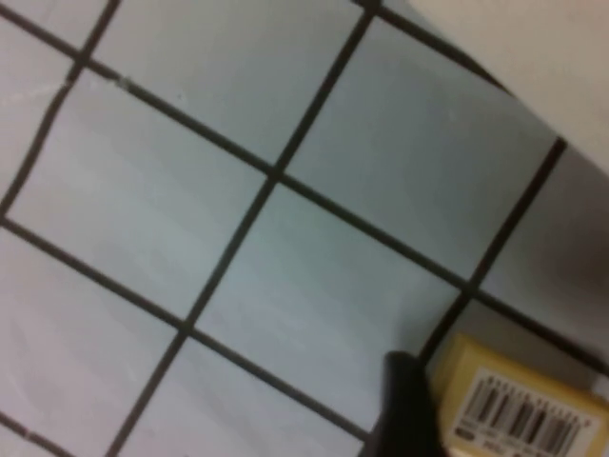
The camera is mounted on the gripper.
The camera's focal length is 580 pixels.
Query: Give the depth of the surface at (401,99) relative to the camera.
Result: It's roughly 13.8 centimetres from the lens.
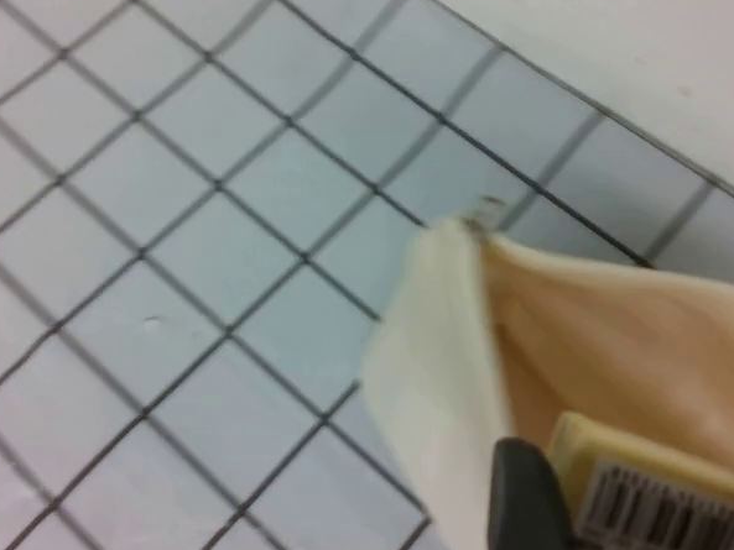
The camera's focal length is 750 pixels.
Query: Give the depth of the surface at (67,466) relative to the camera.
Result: It's roughly 27.9 centimetres from the lens.
